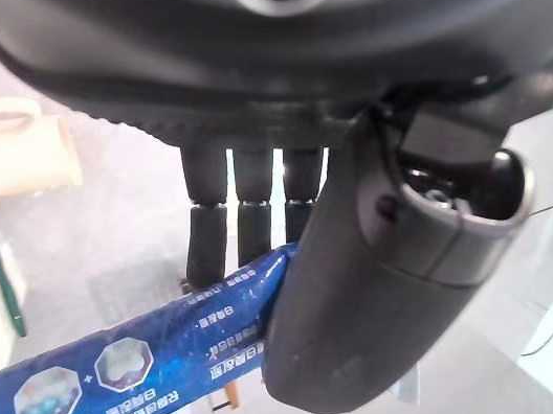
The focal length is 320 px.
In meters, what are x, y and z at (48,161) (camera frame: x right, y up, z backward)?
(-0.222, 0.044, -0.321)

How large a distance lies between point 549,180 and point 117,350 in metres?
1.121

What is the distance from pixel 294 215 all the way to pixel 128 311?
0.481 m

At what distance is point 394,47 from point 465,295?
0.046 meters

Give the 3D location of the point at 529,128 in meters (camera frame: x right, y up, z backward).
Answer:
(0.577, 0.180, -0.716)

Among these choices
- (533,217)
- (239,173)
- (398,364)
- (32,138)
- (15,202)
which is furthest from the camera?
(533,217)

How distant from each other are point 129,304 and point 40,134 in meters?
0.296

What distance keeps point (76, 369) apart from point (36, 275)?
445 mm

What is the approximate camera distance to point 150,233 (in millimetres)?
475

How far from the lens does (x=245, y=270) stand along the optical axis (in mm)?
102

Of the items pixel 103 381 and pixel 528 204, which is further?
pixel 103 381

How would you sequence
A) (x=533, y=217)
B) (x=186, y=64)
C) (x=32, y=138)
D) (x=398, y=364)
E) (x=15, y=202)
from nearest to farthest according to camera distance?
1. (x=186, y=64)
2. (x=398, y=364)
3. (x=32, y=138)
4. (x=15, y=202)
5. (x=533, y=217)

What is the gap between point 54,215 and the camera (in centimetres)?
41.0

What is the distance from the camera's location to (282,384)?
0.269 feet

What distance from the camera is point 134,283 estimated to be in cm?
49.7

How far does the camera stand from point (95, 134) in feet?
1.297

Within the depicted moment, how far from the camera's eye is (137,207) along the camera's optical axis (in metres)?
0.452

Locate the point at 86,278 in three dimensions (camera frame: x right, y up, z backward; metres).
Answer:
(-0.272, -0.103, -0.459)

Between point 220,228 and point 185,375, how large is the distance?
0.198 ft

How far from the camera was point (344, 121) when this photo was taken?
0.061m

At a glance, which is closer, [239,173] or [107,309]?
[239,173]

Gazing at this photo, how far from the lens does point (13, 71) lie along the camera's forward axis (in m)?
0.058

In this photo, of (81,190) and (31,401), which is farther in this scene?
(81,190)
